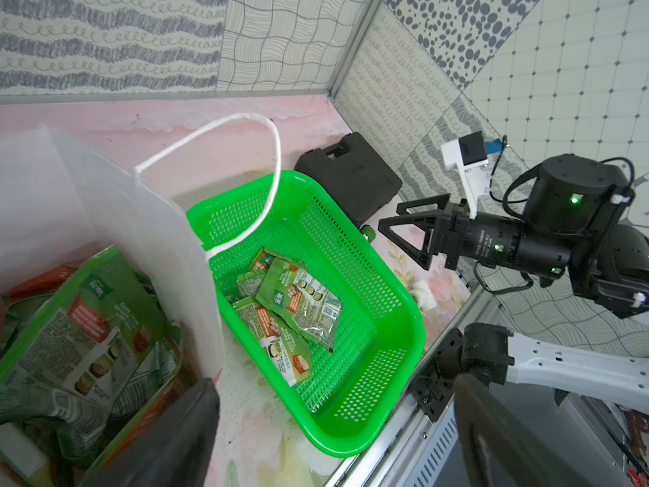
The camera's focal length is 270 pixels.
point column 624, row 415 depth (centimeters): 72
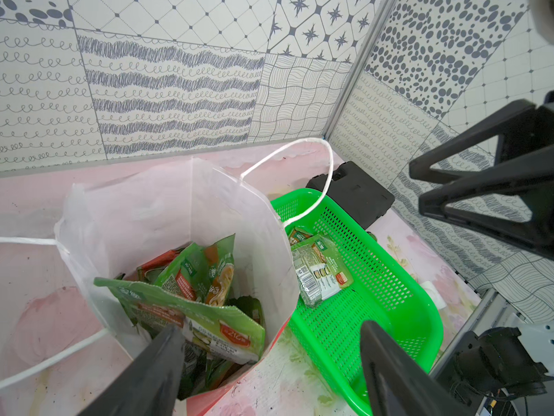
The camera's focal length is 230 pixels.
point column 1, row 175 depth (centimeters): 47
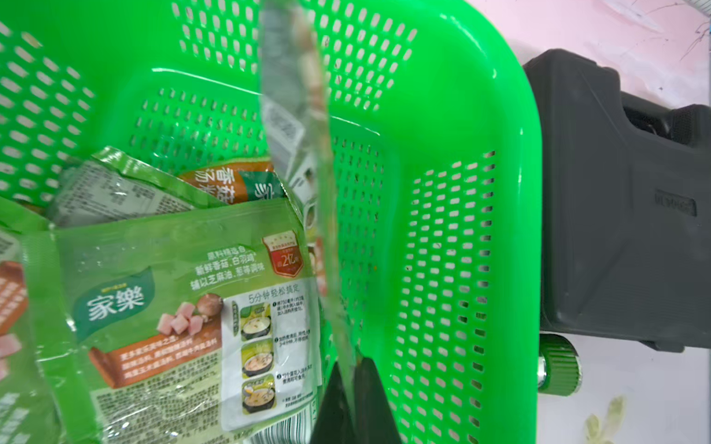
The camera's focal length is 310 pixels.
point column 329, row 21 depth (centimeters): 16
